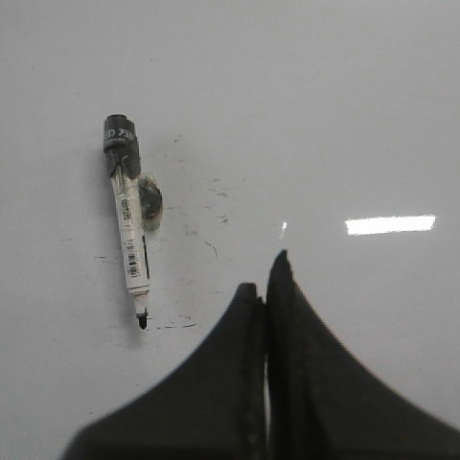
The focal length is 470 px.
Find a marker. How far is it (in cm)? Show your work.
Pixel: (121, 148)
Endpoints: (117, 115), (143, 328)
Apparent size = sqrt((143 - 117)**2 + (328 - 115)**2) = 215 px
Actual size ~ 13.7 cm
Distance from the camera = focal length * actual size / apparent size = 470 * 13.7 / 215 = 29.9 cm
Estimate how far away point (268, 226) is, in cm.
32.8
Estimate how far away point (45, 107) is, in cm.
33.4
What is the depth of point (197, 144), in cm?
33.4
